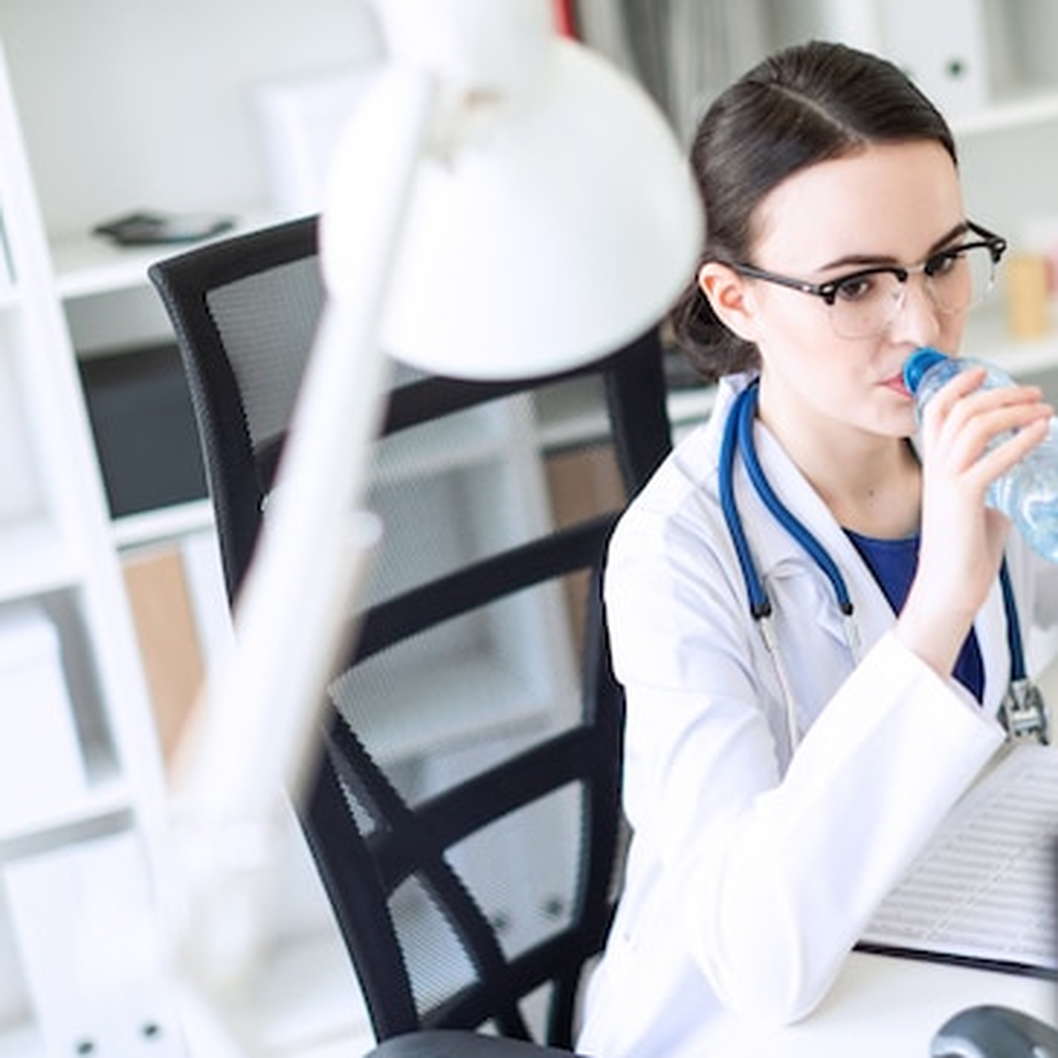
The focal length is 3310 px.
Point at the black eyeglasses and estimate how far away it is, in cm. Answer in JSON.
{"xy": [894, 282], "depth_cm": 202.7}
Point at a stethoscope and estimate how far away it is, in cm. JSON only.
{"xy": [757, 598], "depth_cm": 204.8}
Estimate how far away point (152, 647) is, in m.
3.017
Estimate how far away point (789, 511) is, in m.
2.090
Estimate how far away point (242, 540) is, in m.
1.978
